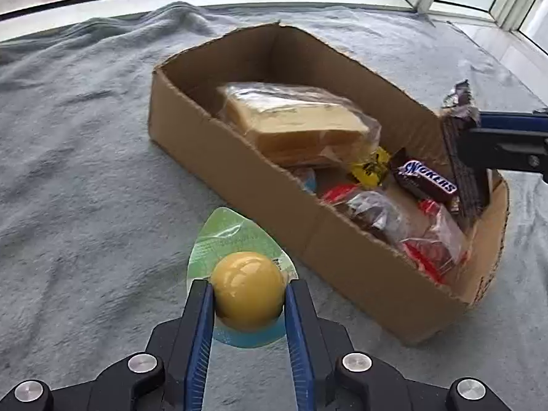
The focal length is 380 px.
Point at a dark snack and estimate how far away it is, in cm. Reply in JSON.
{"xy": [411, 175], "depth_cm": 29.3}
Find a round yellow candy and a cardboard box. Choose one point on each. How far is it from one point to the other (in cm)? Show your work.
Round yellow candy: pixel (248, 283), depth ≈ 11.3 cm
Cardboard box: pixel (357, 263), depth ≈ 20.5 cm
Offset across the image ≈ 6.2 cm
Depth offset = 20.5 − 11.3 = 9.2 cm
Total distance = √(offset across the image² + depth offset²) = √(6.2² + 9.2²) = 11.1 cm
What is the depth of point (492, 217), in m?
0.255
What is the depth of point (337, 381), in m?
0.074
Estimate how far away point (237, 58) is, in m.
0.316
